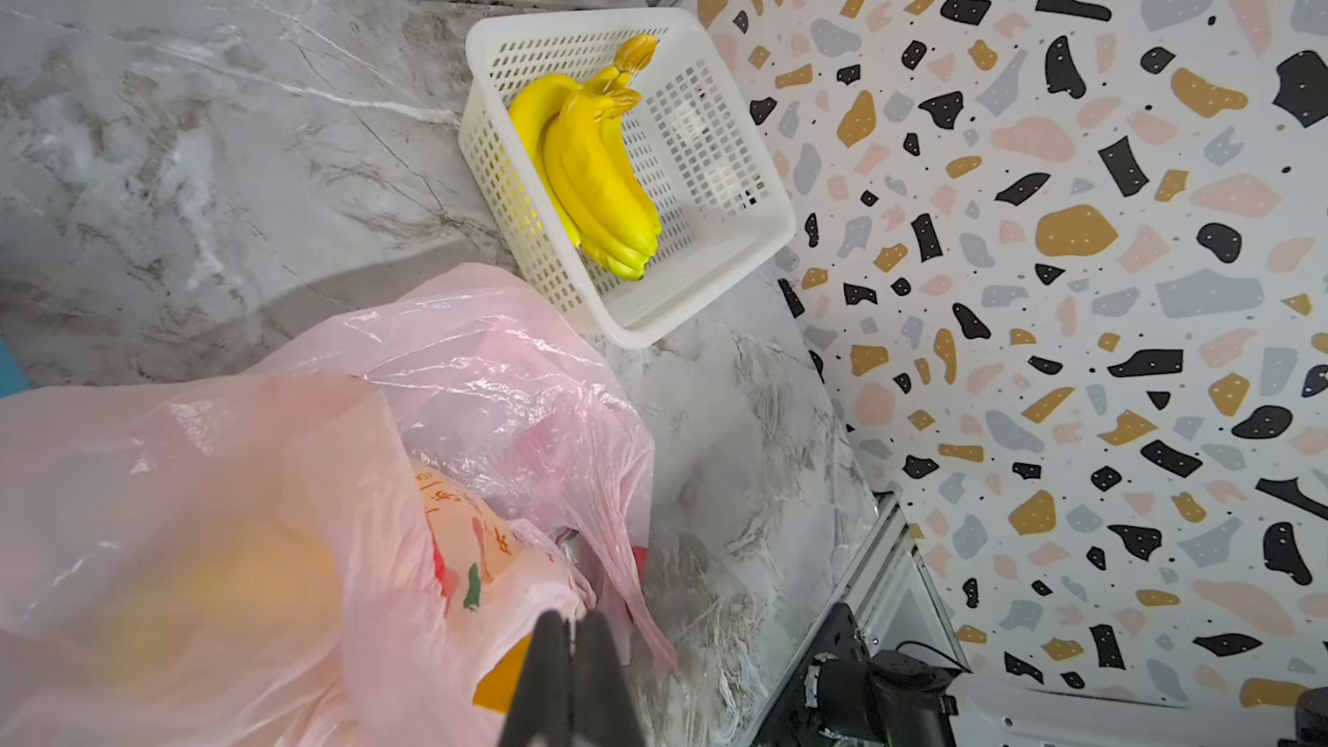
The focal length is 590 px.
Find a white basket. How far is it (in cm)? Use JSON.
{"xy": [694, 141], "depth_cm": 68.5}
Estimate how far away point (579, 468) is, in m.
0.469
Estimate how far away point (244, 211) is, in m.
0.397
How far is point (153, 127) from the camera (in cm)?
37.8
